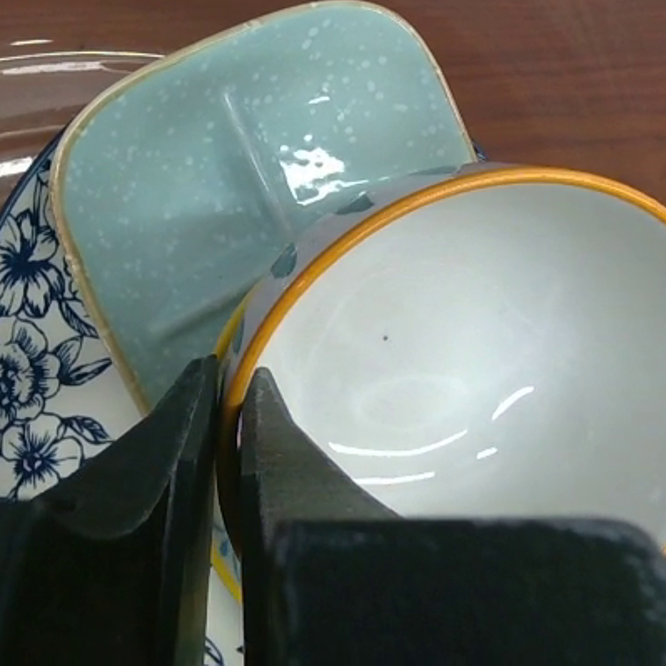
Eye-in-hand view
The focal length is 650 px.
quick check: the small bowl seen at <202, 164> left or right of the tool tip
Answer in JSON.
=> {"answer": "left"}
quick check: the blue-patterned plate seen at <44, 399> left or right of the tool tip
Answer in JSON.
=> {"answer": "left"}
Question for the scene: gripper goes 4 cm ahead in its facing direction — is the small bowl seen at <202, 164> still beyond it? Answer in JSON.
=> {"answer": true}
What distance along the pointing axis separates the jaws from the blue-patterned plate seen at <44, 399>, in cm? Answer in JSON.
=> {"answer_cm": 2.2}
